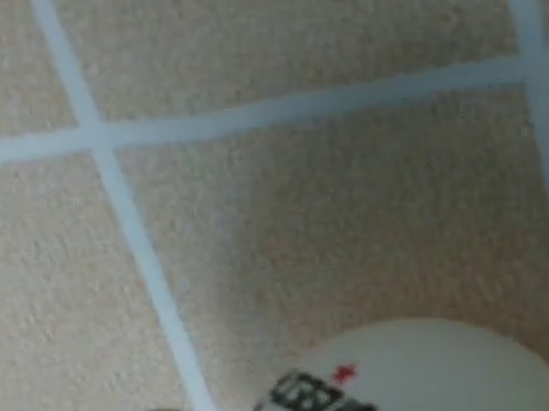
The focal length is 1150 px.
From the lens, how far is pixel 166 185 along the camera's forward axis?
11.8 cm

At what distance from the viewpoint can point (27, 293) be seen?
0.129 meters

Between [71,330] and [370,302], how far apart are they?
0.034m

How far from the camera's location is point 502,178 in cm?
10.8

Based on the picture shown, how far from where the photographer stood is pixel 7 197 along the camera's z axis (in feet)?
0.405

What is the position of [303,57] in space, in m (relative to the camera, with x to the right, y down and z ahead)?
(0.003, -0.014, 0.107)

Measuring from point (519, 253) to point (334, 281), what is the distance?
0.019 m

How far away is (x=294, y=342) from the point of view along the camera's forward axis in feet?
0.404

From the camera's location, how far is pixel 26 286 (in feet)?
0.422

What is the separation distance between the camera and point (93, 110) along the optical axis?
4.55 inches

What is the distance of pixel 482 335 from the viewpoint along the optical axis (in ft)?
0.350

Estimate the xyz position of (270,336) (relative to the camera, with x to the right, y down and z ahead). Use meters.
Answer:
(0.000, 0.014, 0.124)

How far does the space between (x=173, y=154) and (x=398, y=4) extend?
0.092 ft

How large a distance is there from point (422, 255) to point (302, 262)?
0.041ft

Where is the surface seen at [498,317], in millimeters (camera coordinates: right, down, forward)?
(23, 11, 116)

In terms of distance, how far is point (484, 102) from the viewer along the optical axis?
0.104 m

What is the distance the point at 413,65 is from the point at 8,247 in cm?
5.0
